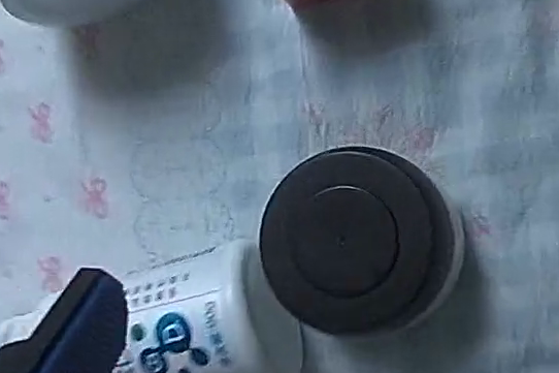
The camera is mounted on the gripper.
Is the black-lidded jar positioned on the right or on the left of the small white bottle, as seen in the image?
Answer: right
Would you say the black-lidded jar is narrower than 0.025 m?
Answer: no
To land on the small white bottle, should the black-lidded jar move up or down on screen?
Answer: down
